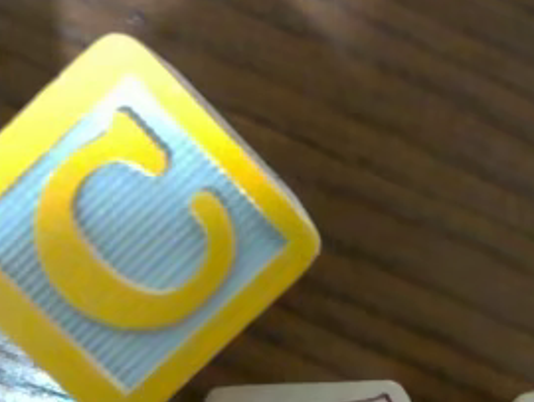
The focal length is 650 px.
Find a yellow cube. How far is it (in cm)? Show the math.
Position in the image: (119, 234)
Edges: (10, 122), (224, 345)
Span in the image = sqrt((224 - 10)**2 + (345 - 122)**2) = 309 px
True span ~ 3.0 cm
Distance from the camera = focal length * true span / span in the image = 650 * 3.0 / 309 = 6.3 cm
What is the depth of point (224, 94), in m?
0.091
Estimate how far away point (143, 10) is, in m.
0.089
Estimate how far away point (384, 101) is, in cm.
9.3
